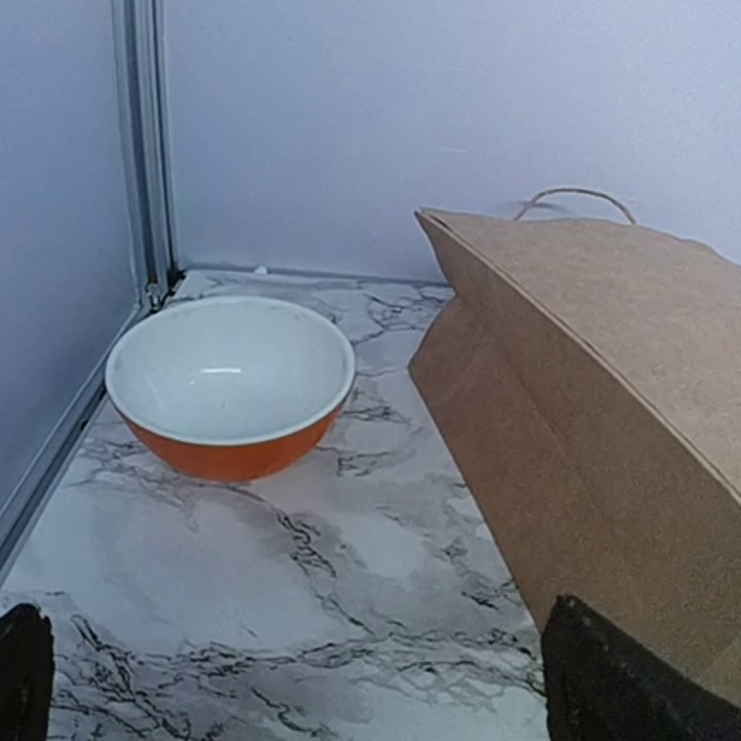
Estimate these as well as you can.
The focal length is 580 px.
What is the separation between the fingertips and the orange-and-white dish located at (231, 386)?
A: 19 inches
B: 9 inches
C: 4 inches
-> B: 9 inches
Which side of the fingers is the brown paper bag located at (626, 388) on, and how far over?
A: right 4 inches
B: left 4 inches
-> A: right 4 inches
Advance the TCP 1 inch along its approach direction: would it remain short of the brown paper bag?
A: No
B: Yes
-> B: Yes
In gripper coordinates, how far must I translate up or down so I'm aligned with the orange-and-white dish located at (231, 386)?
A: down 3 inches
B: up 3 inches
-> A: down 3 inches
